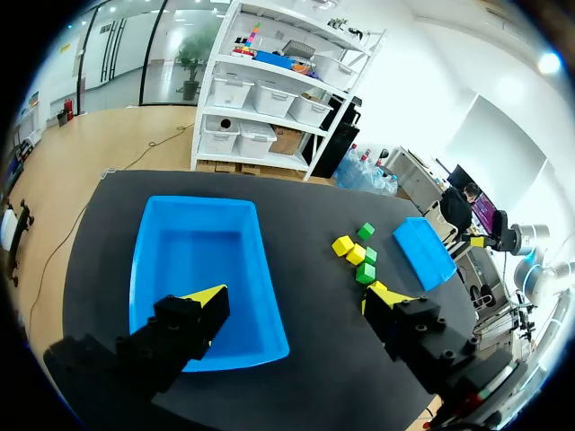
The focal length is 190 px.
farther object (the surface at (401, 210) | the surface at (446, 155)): the surface at (446, 155)
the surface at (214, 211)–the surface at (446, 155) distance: 157 inches
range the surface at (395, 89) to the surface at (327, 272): 104 inches
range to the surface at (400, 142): 98 inches
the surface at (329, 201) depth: 20 inches
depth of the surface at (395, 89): 71 inches
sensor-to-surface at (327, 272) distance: 14 inches
